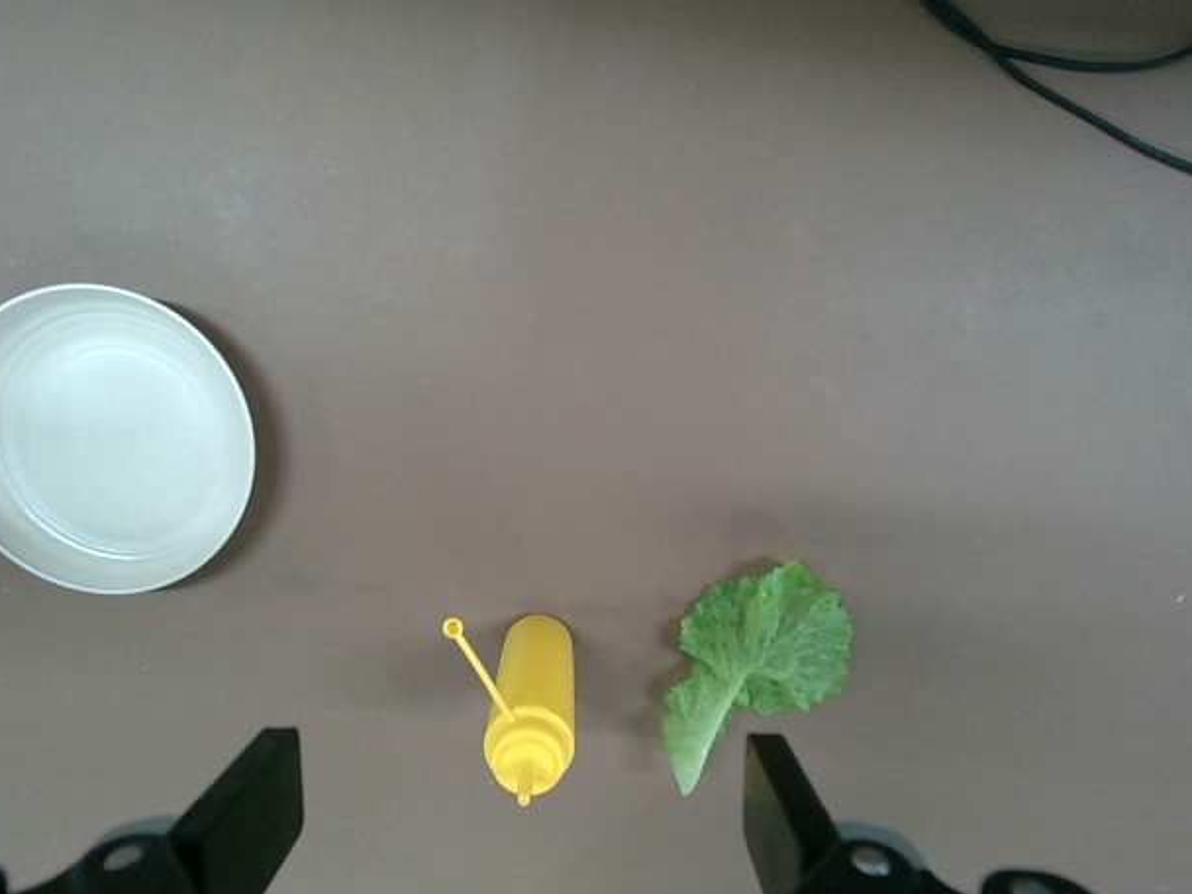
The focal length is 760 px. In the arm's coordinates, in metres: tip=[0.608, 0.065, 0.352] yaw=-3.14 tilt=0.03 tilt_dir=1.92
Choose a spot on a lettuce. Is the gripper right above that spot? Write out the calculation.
Lettuce: at (769, 644)
Going straight down, the gripper lands at: (552, 487)
Offset right in the picture ≈ 0.145 m
Offset up in the picture ≈ -0.105 m
Picture right, in the arm's axes = (cos(yaw), sin(yaw)) = (cos(-3.14), sin(-3.14)) = (-1.000, -0.002)
Picture up, in the arm's axes = (-sin(yaw), cos(yaw)) = (0.002, -1.000)
Move = offset right · picture right + offset up · picture up = 0.145 · (-1.000, -0.002) + (-0.105) · (0.002, -1.000) = (-0.145, 0.105) m
Goal = tip + move = (0.608, 0.065) + (-0.145, 0.105) = (0.463, 0.170) m
Length of the move = √((-0.145)² + 0.105²) = 0.179 m
Lined up (within 0.02 m)? 0.179 ≥ 0.02, so no
